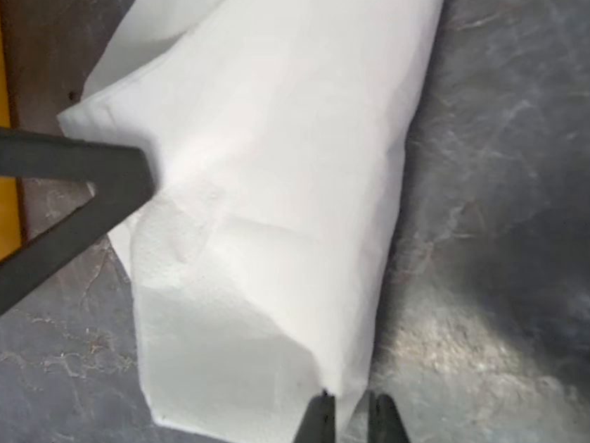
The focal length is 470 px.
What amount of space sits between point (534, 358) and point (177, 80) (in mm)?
120

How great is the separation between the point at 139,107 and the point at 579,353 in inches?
5.46

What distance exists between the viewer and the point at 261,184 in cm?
13.7

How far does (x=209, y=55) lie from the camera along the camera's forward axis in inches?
5.36

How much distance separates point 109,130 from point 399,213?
104mm

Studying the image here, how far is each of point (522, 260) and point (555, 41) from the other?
0.045 meters

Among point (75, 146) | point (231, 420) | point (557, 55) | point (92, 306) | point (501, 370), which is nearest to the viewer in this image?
point (557, 55)

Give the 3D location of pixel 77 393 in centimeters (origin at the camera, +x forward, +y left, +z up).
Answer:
(26.4, 10.5, -7.7)

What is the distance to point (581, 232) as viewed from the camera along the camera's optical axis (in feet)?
0.310

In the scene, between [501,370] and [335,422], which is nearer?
[335,422]

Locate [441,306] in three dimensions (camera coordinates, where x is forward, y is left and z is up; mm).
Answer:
(119, -37, -19)

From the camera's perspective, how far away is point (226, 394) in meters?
0.163

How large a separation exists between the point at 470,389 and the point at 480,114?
0.207 ft

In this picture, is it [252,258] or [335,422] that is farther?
[252,258]

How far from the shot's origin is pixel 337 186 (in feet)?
0.401

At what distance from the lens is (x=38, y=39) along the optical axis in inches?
9.03

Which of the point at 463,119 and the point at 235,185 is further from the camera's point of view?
the point at 235,185

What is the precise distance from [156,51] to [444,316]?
125 millimetres

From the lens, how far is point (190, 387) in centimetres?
17.1

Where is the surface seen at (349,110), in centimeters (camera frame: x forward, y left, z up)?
(11.6, -1.4, 2.6)

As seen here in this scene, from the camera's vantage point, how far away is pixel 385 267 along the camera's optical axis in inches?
5.02

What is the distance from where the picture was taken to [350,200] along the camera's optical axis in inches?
4.77

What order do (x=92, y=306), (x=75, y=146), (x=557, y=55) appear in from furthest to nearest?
(x=92, y=306) → (x=75, y=146) → (x=557, y=55)
